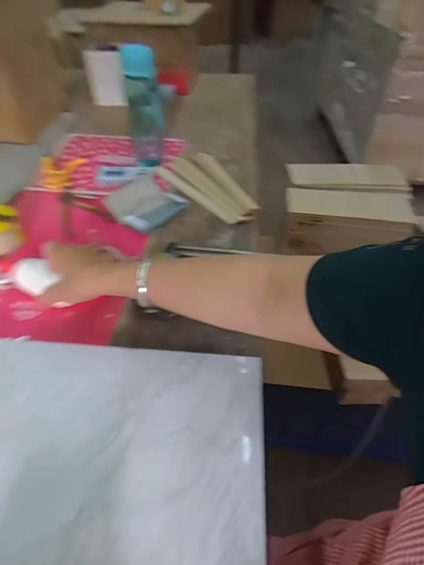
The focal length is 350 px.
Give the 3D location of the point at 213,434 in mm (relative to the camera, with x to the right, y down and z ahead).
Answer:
(2, 173, 394)

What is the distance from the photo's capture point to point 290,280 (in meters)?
0.317

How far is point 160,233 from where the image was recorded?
0.658m

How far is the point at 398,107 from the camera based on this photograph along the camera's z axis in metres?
1.580

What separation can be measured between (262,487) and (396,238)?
651mm

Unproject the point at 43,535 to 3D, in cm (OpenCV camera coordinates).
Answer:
(-16.1, 24.2, 33.1)

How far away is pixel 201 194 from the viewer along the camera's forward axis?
29.18 inches

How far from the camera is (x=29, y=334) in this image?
0.514 m

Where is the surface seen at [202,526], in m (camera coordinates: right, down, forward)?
(-0.009, 0.240, 0.339)

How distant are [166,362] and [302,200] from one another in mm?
590

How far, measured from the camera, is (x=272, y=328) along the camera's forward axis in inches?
13.37

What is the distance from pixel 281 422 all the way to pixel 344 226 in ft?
1.936

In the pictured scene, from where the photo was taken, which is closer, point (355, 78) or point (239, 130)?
point (239, 130)

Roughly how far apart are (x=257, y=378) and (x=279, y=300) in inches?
6.13

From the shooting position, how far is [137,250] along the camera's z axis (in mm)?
632

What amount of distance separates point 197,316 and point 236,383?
0.108 m

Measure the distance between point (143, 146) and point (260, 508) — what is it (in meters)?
0.823

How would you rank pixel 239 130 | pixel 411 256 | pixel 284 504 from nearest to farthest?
1. pixel 411 256
2. pixel 284 504
3. pixel 239 130

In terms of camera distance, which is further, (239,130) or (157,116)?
(239,130)

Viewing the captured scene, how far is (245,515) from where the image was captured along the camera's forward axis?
0.345 m

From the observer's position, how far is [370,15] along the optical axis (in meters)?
1.618

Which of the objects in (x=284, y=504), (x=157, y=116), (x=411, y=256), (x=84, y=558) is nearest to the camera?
(x=411, y=256)

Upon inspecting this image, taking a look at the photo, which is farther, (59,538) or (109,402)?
(109,402)
